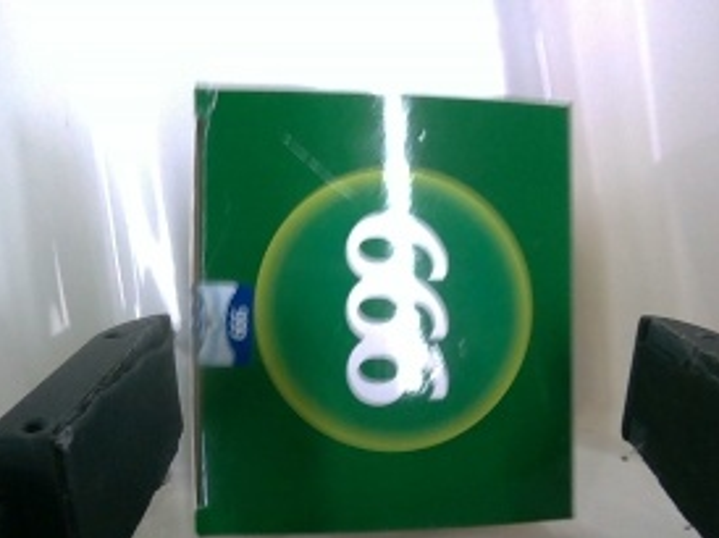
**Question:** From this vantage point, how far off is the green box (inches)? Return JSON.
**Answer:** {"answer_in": 4}

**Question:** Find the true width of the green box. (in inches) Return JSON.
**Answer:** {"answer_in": 3}

